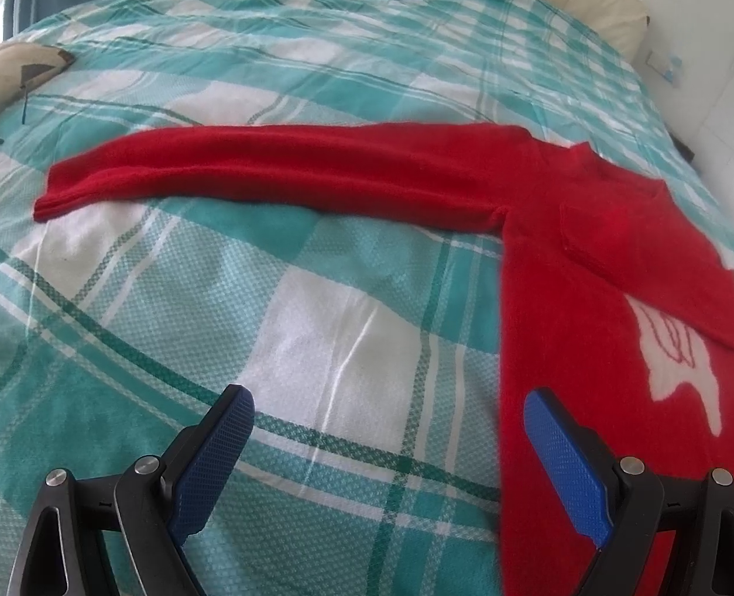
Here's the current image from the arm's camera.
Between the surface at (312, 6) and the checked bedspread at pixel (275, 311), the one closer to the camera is the checked bedspread at pixel (275, 311).
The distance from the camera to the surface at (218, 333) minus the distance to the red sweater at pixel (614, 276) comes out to -2.9 inches.
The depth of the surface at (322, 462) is 5.1 inches.
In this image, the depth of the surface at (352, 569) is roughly 4.1 inches.
